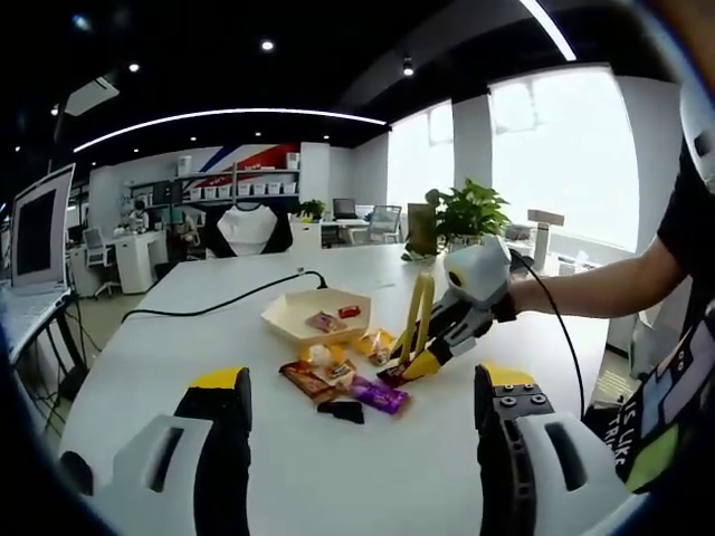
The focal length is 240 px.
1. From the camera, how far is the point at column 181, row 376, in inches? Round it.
About 9 inches
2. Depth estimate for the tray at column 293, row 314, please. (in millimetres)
About 455 millimetres
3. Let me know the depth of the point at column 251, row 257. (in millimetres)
About 987 millimetres
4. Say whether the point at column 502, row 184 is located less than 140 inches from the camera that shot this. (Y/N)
Y
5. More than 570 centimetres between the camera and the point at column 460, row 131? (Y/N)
N
